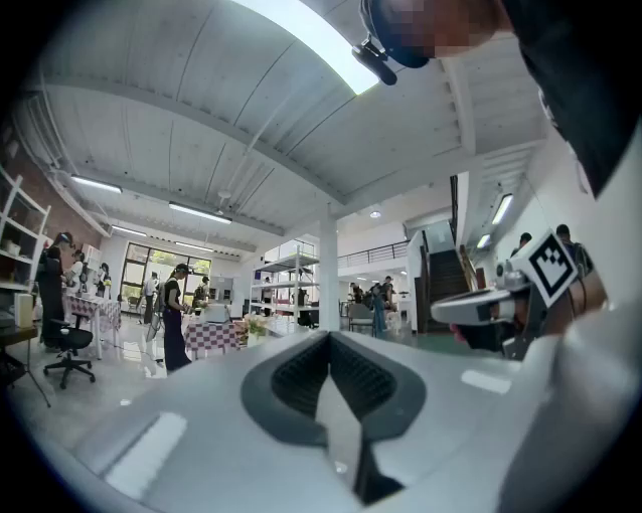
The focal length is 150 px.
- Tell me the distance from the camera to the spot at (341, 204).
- approx. 247 cm
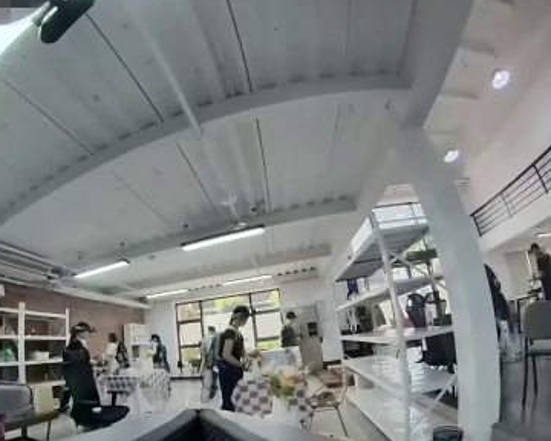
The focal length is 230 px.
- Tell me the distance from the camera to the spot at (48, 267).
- approx. 272 cm
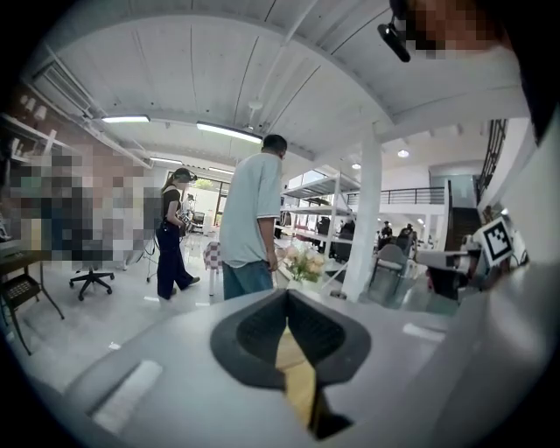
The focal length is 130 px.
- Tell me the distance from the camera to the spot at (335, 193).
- approx. 157 cm
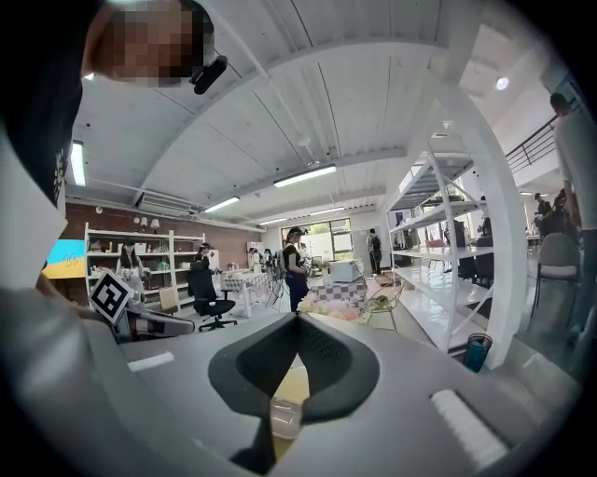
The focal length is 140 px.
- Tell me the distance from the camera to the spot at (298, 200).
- approx. 434 cm
